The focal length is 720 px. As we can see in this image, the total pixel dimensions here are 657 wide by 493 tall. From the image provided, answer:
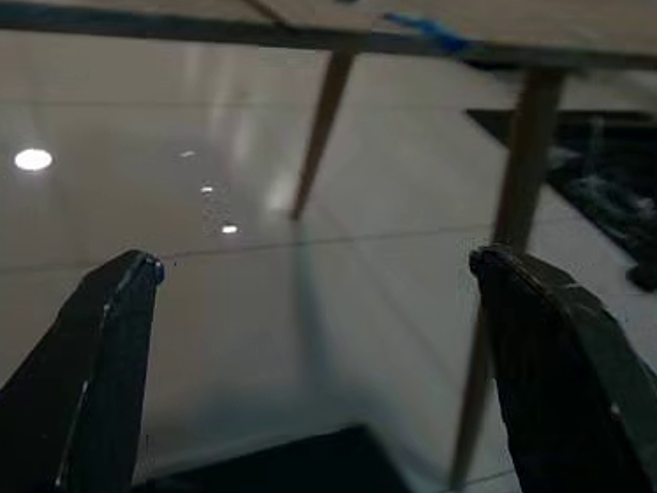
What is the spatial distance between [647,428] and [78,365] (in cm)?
6.0

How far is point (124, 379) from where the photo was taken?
0.088m

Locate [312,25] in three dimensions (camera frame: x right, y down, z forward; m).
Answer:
(-0.011, -0.155, 0.493)

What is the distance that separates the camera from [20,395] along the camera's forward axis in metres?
0.079

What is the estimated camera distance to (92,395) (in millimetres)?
77

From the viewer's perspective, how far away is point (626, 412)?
0.079 m

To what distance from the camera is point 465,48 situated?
55.8 cm

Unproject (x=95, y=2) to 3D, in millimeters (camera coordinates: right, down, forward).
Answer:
(-144, -152, 427)

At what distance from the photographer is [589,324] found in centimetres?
8.9

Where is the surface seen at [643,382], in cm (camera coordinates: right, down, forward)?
(3.4, 1.5, 8.3)

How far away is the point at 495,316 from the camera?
0.102m

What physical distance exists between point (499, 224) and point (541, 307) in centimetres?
83.5

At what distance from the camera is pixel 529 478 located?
95 millimetres

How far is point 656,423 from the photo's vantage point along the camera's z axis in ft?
0.257
